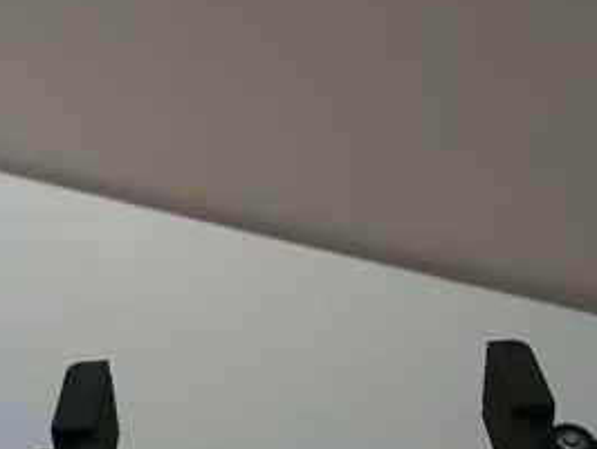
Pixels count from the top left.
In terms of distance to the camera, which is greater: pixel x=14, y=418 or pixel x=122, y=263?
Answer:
pixel x=122, y=263
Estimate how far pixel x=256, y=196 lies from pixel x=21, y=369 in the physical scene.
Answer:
16.4 cm
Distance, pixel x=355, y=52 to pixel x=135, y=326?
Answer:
17.1 cm
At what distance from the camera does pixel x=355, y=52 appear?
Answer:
43.8 cm
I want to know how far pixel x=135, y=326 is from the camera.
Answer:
41.4 cm
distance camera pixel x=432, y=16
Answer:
41.9 cm
